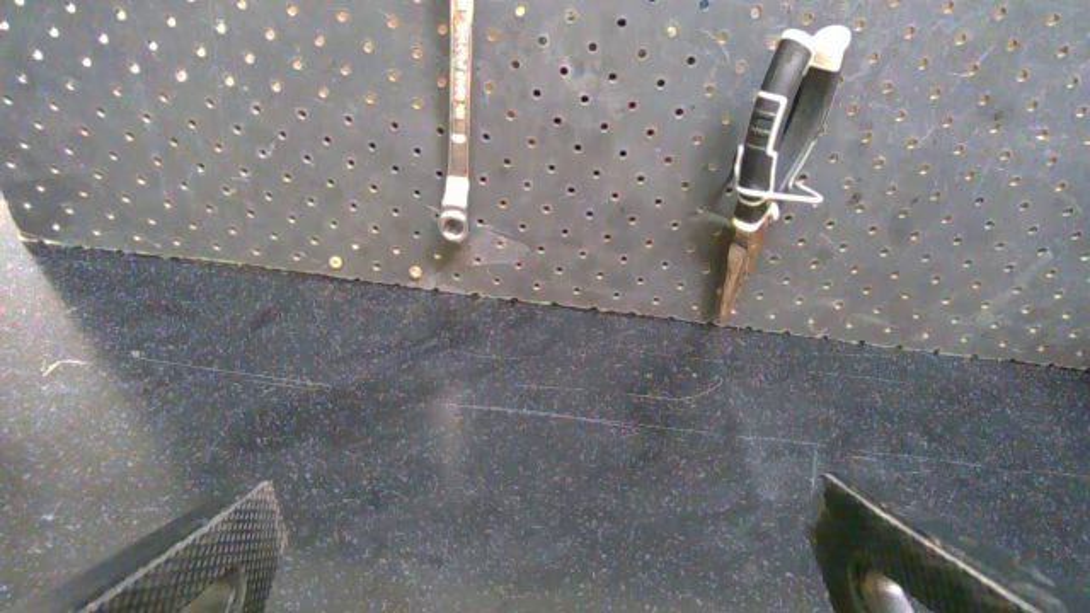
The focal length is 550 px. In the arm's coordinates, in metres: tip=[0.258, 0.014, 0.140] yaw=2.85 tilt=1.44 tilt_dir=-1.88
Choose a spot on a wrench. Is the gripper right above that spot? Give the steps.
Wrench: pixel (455, 120)
Going straight down, the gripper lands: below the picture
Gap right in the picture ≈ -0.056 m
Gap up in the picture ≈ 0.237 m
Picture right, in the arm's axes = (cos(yaw), sin(yaw)) = (cos(2.85), sin(2.85)) = (-0.958, 0.287)
Picture up, in the arm's axes = (-sin(yaw), cos(yaw)) = (-0.287, -0.958)
Move = gap right × picture right + gap up × picture up = -0.056 × (-0.958, 0.287) + 0.237 × (-0.287, -0.958) = (-0.014, -0.243) m
New position = tip + move = (0.258, 0.014) + (-0.014, -0.243) = (0.244, -0.229) m
Distance to move = √((-0.014)² + (-0.243)²) = 0.243 m
Lined up (within 0.02 m)? 0.243 ≥ 0.02, so no
